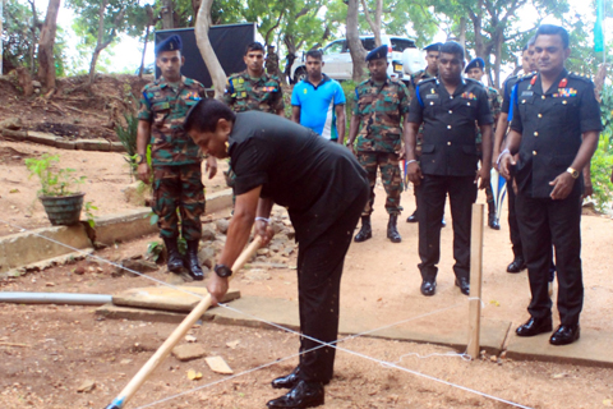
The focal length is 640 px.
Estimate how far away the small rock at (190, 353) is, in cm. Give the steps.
Edge pixels: (171, 353), (203, 347)
Physical size ≈ 19.3 cm
Size in the image = √((203 - 171)² + (353 - 347)²) = 33 px
Distance = focal length × physical size / size in the image = 640 × 19.3 / 33 = 374.3 cm
